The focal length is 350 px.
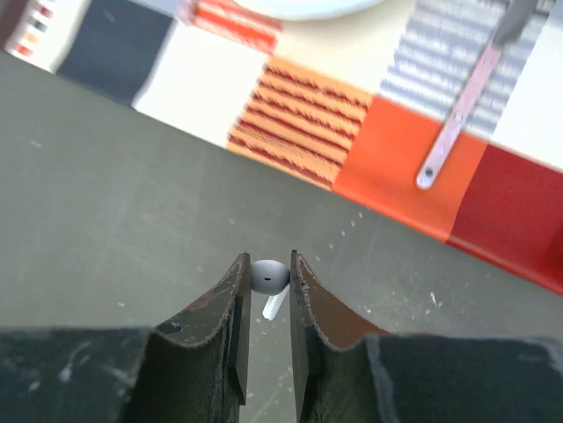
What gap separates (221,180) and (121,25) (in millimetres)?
170

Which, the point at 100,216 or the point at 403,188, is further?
the point at 100,216

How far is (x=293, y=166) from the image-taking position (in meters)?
0.268

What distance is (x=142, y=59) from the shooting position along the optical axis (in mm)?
302

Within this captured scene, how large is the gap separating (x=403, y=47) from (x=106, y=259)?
11.96 inches

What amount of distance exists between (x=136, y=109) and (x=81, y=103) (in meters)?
0.057

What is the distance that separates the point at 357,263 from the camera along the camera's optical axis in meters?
0.269

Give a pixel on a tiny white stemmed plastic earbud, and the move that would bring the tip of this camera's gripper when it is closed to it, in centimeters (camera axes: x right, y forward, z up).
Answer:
[269,277], offset (0.0, -3.5, 0.0)

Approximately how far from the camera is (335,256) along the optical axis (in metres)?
0.272

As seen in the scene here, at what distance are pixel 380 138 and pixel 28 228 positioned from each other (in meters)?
0.321

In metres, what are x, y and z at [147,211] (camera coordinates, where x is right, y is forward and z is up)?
(-0.116, 0.297, 0.002)

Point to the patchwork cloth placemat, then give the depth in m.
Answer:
(299, 115), 0.276 m

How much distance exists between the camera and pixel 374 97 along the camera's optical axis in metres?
0.269

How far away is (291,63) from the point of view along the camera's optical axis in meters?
0.280

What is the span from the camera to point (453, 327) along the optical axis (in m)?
0.256

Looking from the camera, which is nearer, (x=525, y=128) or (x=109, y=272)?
(x=525, y=128)

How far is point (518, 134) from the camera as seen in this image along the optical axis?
25.1 centimetres

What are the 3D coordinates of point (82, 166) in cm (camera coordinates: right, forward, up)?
(-18.0, 30.8, 4.3)

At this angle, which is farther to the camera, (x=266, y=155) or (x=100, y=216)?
(x=100, y=216)
